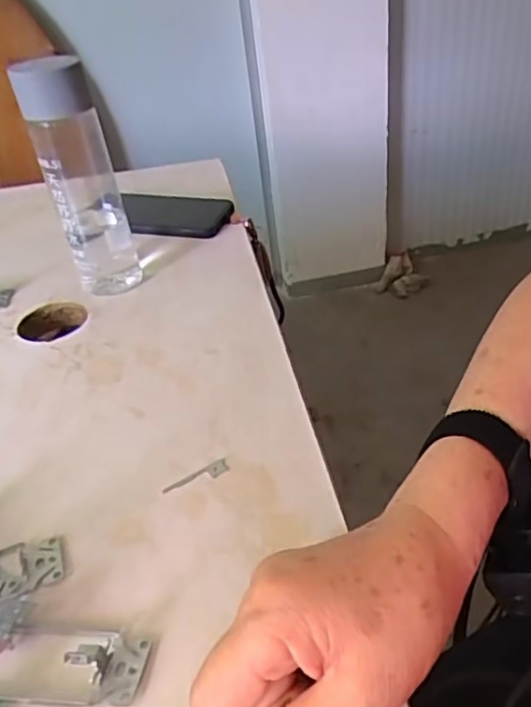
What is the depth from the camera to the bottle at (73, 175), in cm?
55.1
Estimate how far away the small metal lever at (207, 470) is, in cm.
40.2
